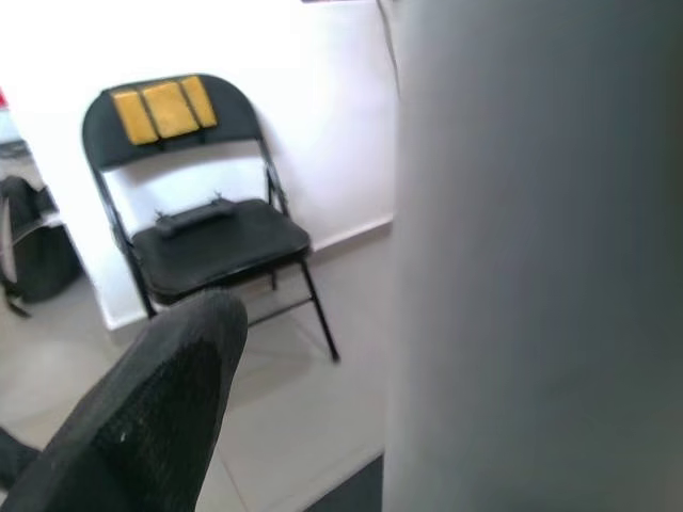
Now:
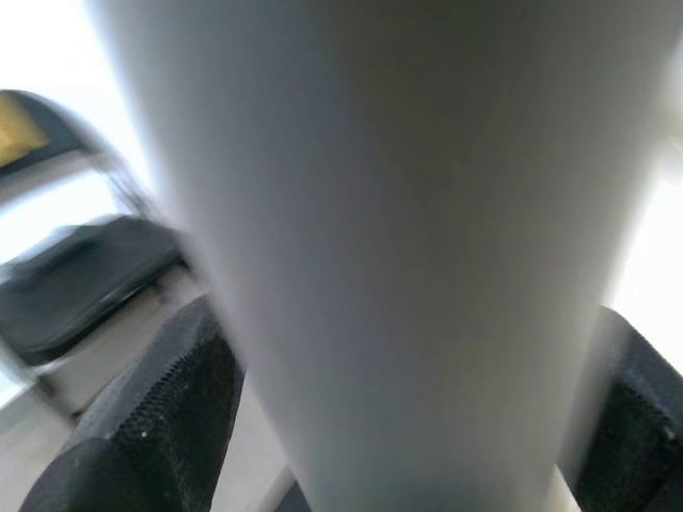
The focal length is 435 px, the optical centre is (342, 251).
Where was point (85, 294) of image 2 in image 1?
[207, 258]
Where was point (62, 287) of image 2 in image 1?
[191, 246]
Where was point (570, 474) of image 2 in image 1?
out of view
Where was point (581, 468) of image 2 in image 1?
out of view
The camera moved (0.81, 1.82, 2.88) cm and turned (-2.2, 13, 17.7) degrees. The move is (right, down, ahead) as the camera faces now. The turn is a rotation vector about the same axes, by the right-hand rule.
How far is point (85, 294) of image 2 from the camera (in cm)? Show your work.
In image 1: (207, 258)
Lens distortion: small
Without the rotation = (207, 258) rotated by (2.2, -13, -17.7) degrees = (98, 302)
Disparity in x = 98 - 85 = 13 px
Pixels from centre = 98 - 342 = -244 px
Depth = (focal length · move right - pixels from centre · move ahead) / disparity = (435 · 0.81 - (-244) · 2.88) / 13 = (352.35 - (-702.72)) / 13 = 1055.07 / 13 = 81.2 cm
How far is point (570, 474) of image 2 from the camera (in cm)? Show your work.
In image 1: out of view, so can't triangulate
Depth by eye ≈ 7.1 cm
